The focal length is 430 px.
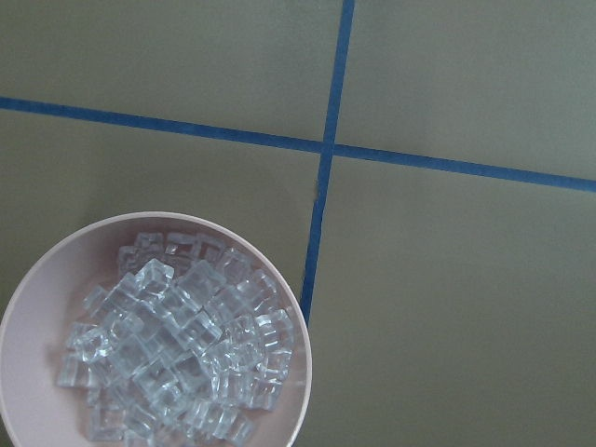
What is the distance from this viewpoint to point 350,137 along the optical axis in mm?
372

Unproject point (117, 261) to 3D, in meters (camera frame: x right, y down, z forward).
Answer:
(-0.139, 0.030, 0.330)

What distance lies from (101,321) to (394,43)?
1.077 feet

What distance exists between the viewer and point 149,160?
14.47 inches

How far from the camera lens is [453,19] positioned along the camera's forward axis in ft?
1.225

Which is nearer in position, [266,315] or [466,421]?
[266,315]

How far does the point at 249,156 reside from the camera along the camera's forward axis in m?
0.370

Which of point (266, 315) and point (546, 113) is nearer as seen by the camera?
point (266, 315)

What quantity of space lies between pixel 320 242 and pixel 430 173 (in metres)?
0.113

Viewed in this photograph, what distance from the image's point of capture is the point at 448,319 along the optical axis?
0.374m

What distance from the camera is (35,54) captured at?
365mm

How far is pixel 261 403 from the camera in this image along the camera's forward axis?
12.72 inches

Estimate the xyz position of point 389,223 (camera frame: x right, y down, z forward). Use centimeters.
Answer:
(7.8, 0.1, 37.3)

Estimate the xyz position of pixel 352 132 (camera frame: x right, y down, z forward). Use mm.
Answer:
(46, -77, 372)

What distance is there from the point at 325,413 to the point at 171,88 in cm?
30.9

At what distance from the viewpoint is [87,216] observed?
0.367 m

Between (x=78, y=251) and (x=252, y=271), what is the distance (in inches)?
4.69

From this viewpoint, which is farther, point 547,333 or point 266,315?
point 547,333

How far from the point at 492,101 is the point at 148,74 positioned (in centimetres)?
29.7

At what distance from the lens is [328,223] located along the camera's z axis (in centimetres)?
37.1

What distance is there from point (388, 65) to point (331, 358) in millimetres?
258
